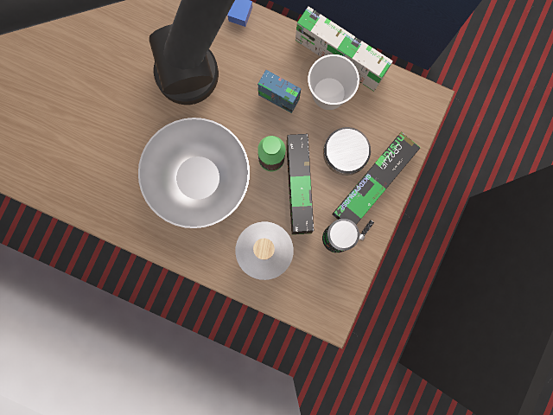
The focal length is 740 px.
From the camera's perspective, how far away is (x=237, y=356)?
6.841 feet

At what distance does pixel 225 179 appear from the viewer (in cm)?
135.4

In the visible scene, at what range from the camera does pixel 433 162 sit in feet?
7.40

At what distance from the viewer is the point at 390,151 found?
133.0 cm

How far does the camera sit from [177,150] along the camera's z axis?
135.2 cm

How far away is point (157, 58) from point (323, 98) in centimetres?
31.6

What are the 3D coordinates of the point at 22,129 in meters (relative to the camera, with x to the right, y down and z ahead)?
(-0.469, -0.145, 1.367)

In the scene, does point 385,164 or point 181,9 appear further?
point 385,164

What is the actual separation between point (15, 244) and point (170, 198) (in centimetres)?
106.7

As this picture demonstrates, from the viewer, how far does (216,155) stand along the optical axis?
1.36 m

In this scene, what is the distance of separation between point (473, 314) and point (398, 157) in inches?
20.76

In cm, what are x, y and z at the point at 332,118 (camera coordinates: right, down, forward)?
(10.4, -16.5, 137.4)

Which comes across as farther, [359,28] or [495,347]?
[359,28]

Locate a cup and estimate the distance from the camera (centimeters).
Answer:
(333, 81), 137.6 centimeters

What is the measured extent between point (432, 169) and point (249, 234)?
4.183 feet

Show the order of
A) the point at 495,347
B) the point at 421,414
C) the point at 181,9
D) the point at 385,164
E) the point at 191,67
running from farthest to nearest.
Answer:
the point at 421,414, the point at 495,347, the point at 385,164, the point at 191,67, the point at 181,9

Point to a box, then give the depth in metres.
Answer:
(343, 45), 1.286 metres

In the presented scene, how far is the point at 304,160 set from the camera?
127.9 centimetres

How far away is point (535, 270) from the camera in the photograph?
1402 millimetres
